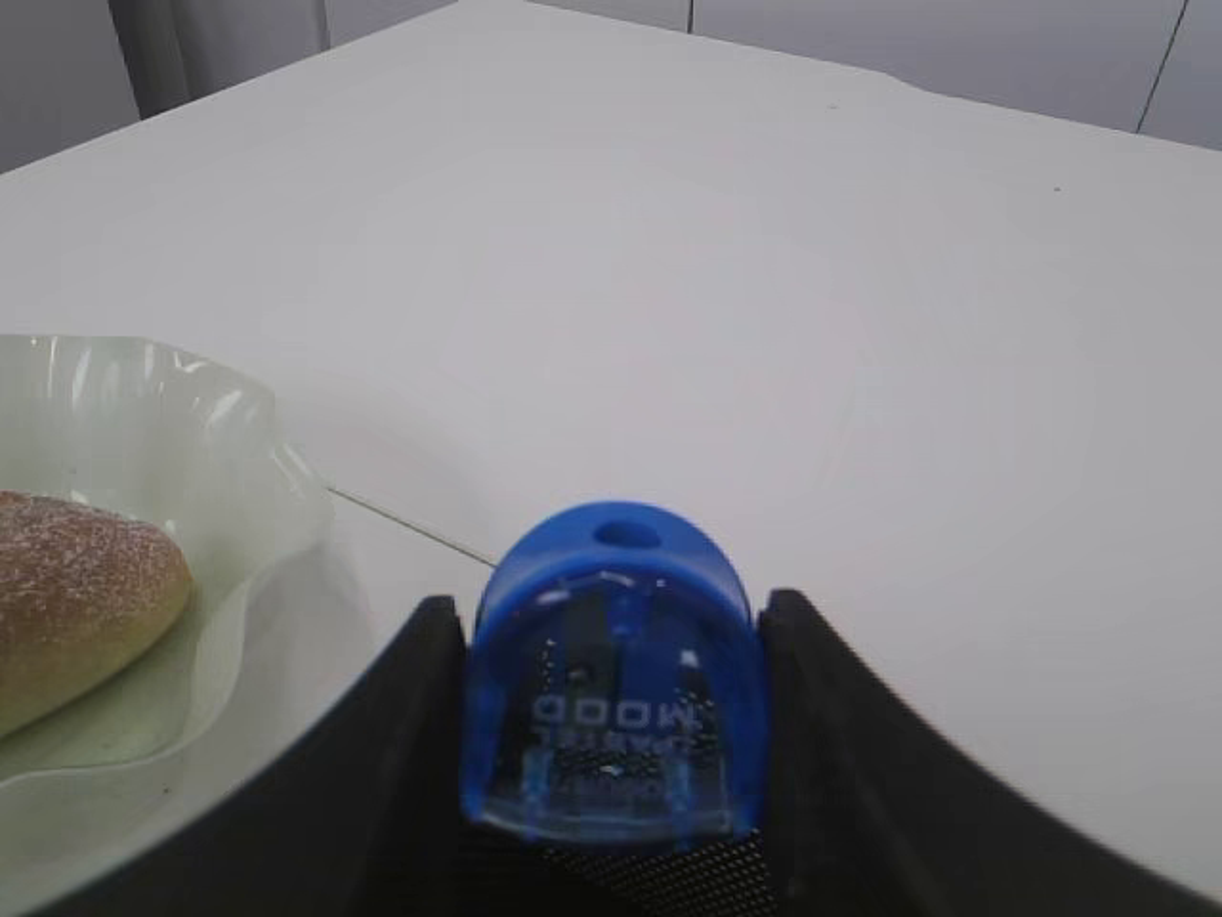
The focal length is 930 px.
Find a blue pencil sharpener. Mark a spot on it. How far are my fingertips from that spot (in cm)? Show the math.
Where the fingertips would meet: at (605, 617), depth ≈ 12.1 cm
Blue pencil sharpener: at (617, 725), depth ≈ 10.3 cm
Ahead = object depth - fingertip depth = 10.3 - 12.1 = -1.8 cm
Right of the fingertips ≈ 0.2 cm
Down from the fingertips ≈ 0.8 cm
Distance = √(ahead² + right² + down²) = √((-1.8)² + 0.2² + 0.8²) = 2.0 cm
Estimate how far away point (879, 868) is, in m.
0.07
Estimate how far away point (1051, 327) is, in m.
0.47
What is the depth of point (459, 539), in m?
0.35
